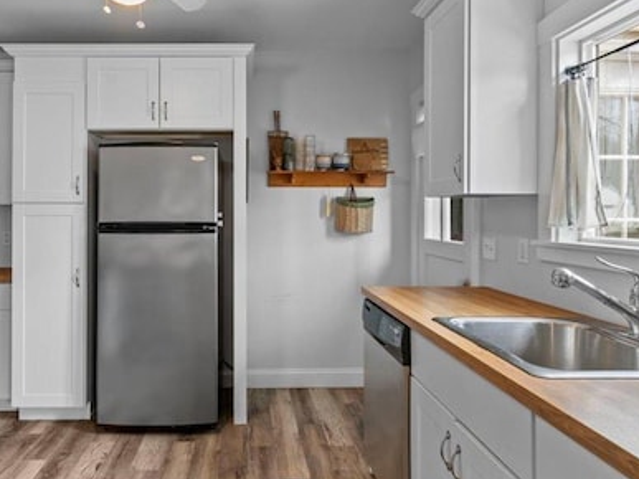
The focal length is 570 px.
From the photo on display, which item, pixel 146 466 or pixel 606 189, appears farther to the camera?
pixel 146 466

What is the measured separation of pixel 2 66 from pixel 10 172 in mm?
681

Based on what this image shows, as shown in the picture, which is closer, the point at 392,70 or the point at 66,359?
the point at 66,359

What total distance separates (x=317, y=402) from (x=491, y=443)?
2526 millimetres

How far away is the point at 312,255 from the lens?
418 centimetres

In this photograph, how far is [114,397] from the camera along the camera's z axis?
322cm

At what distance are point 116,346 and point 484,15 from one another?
2532 millimetres

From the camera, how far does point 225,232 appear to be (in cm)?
378

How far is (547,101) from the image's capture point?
7.64 ft

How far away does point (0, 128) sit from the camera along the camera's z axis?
336 cm

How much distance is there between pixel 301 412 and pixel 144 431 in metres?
0.99

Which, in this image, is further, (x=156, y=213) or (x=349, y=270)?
(x=349, y=270)

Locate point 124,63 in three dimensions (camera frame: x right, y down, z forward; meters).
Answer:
(-1.17, -1.05, 3.22)

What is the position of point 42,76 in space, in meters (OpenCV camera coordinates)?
(-1.66, -0.97, 3.15)

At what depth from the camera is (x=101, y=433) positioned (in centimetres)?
324

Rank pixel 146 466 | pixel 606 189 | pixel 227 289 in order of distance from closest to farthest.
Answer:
pixel 606 189 < pixel 146 466 < pixel 227 289

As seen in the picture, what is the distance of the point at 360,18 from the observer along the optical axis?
3.43 m

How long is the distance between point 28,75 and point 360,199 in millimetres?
2369

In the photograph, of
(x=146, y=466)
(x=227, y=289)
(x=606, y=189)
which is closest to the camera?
(x=606, y=189)

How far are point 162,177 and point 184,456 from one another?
59.6 inches

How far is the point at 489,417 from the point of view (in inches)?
58.6

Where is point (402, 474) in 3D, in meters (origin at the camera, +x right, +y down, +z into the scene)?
(0.30, 0.88, 2.27)

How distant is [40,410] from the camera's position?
11.0 feet
